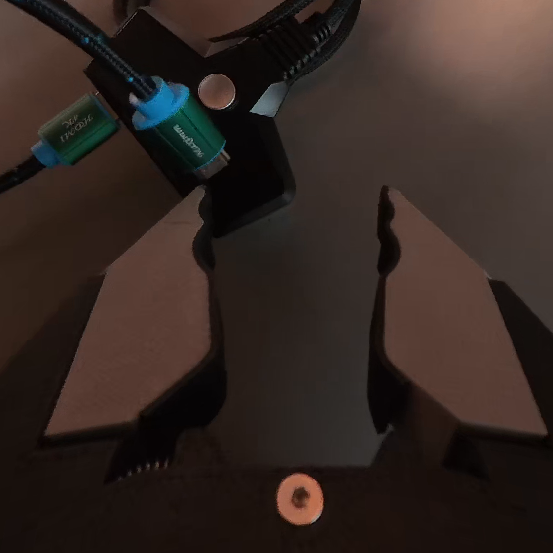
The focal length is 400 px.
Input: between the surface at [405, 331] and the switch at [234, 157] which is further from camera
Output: The more distant is the switch at [234, 157].
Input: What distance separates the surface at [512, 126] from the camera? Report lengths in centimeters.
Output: The camera is 16.9 centimeters from the surface at [512, 126].
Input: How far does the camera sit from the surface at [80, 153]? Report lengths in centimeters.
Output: Somewhere near 16.0 centimeters.
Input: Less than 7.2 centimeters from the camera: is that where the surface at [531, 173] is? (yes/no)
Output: no
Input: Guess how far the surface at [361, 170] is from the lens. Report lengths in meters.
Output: Its depth is about 0.171 meters.
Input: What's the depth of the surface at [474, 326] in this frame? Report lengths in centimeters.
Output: Maybe 7.9 centimeters.
